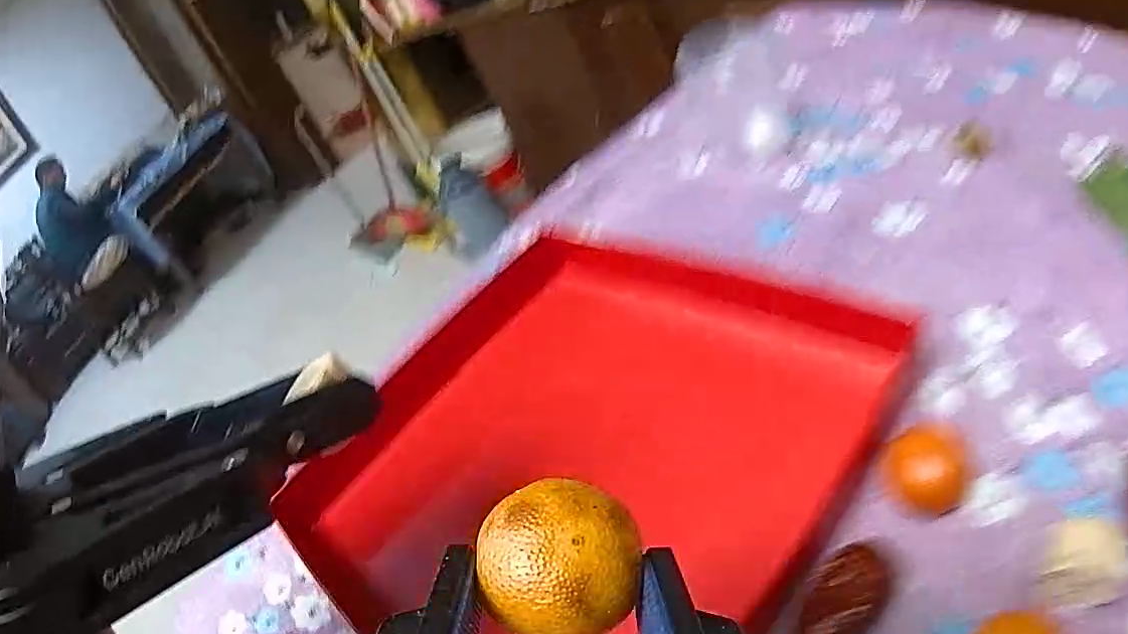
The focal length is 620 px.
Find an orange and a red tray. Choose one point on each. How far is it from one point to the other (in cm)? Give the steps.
Orange: pixel (558, 545), depth ≈ 10.5 cm
Red tray: pixel (720, 401), depth ≈ 27.0 cm
Offset in the image plane ≈ 7.8 cm
Depth offset = 27.0 - 10.5 = 16.5 cm
Total distance = sqrt(offset in the image plane^2 + depth offset^2) = sqrt(7.8^2 + 16.5^2) = 18.3 cm
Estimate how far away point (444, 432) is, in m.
0.328
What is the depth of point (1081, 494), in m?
0.168
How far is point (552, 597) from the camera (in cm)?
10.3
